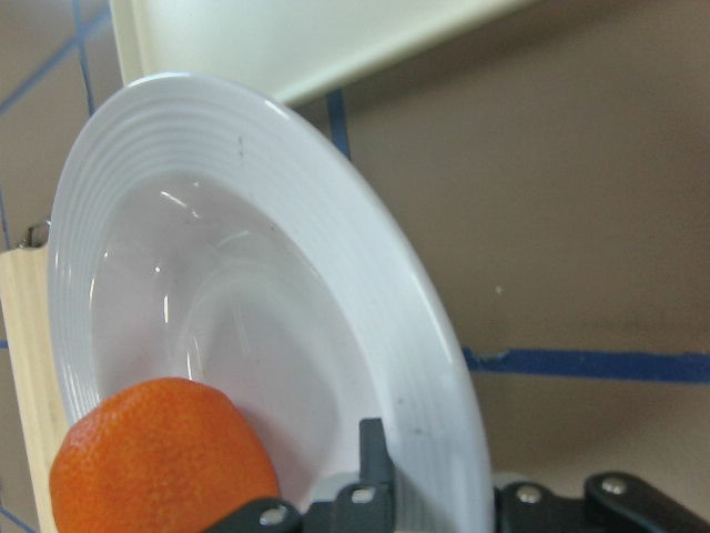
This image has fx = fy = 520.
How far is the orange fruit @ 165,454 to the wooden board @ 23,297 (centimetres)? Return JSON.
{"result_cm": 44.3}
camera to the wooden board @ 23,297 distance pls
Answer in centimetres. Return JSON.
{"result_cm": 51.4}
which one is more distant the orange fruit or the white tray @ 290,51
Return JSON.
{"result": "white tray"}
